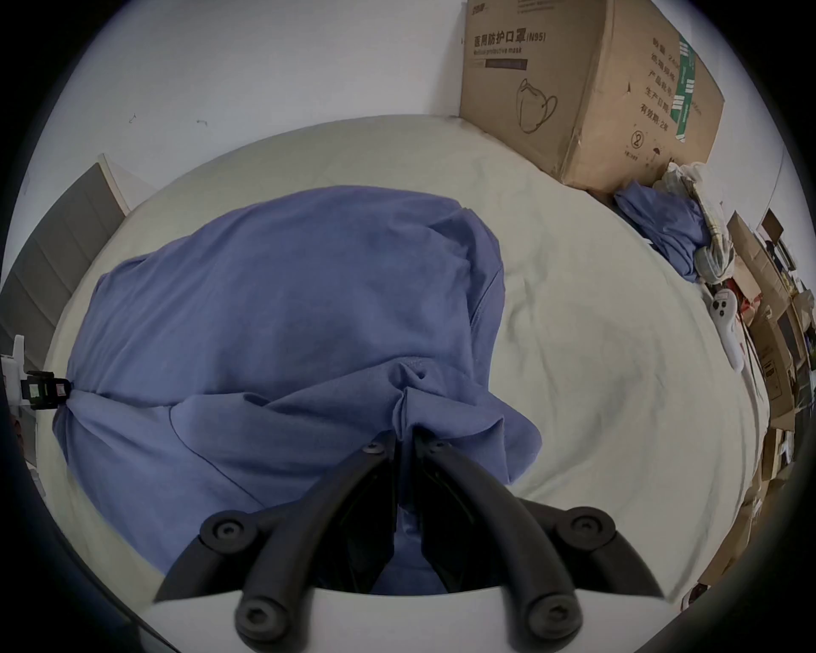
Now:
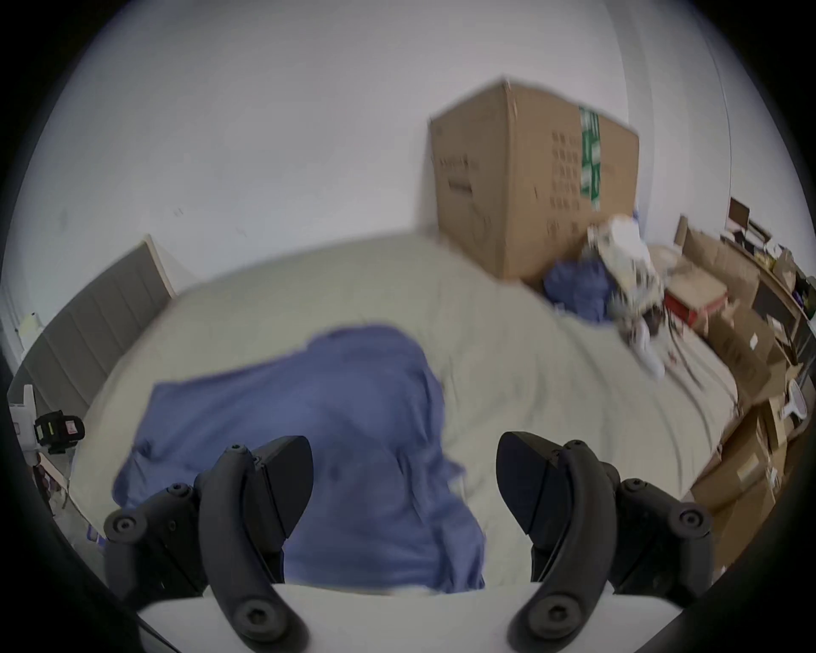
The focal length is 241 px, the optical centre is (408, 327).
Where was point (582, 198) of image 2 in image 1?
[670, 124]
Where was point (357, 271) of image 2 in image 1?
[347, 144]
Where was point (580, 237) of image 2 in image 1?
[658, 168]
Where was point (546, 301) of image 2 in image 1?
[630, 224]
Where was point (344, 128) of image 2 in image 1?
out of view
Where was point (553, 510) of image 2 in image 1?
on the gripper
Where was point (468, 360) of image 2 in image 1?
[558, 289]
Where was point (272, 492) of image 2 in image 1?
on the gripper
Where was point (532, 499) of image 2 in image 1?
on the gripper
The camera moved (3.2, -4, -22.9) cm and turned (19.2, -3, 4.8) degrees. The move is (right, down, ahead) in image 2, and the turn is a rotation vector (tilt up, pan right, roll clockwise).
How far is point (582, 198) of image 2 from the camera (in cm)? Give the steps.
Match in image 1: (670, 124)
Lens distortion: too large to triangulate
Estimated depth ~ 47.7 cm
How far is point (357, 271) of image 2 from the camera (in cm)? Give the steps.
Match in image 1: (347, 144)
Lens distortion: too large to triangulate
Estimated depth ~ 72.6 cm
